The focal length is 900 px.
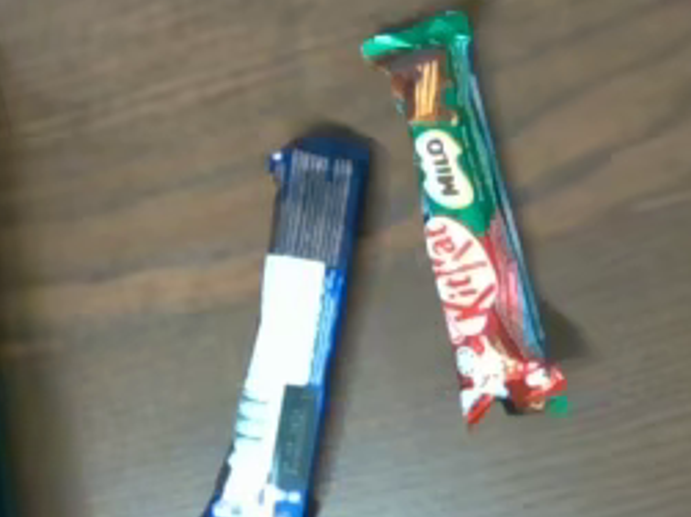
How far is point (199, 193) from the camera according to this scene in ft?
1.118

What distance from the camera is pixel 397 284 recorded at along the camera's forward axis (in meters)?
0.320

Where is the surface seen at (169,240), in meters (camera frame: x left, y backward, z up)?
(0.065, -0.342, 0.007)

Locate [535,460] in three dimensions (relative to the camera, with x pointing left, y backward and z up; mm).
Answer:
(-66, -303, -70)

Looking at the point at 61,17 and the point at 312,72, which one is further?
the point at 61,17

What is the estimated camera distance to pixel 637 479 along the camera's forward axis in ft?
0.964

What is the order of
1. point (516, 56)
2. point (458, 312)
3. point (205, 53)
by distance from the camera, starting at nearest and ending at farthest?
point (458, 312), point (516, 56), point (205, 53)

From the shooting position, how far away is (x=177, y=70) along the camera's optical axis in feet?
1.138

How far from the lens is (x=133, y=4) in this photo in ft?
1.160

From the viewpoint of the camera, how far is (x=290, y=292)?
0.988 ft

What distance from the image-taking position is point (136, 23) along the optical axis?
0.353 m

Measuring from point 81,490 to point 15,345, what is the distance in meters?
0.062

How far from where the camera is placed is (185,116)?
1.130 ft

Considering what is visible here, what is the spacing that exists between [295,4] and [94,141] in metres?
0.093

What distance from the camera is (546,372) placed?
28.3 cm

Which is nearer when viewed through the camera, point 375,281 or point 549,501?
point 549,501

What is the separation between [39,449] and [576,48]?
24.9 centimetres

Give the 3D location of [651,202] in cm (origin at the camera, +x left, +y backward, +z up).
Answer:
(-10.6, -30.0, 2.0)

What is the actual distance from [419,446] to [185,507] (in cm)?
9.0

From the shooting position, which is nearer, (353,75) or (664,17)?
(664,17)

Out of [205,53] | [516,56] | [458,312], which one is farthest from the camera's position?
[205,53]

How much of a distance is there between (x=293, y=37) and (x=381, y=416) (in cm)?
14.3

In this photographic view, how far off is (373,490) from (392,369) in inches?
1.71
